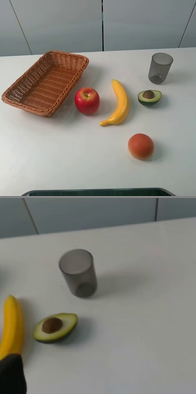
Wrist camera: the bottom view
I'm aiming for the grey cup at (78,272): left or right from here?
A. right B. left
B. left
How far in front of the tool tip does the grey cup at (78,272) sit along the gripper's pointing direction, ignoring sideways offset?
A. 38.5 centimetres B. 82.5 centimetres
A. 38.5 centimetres
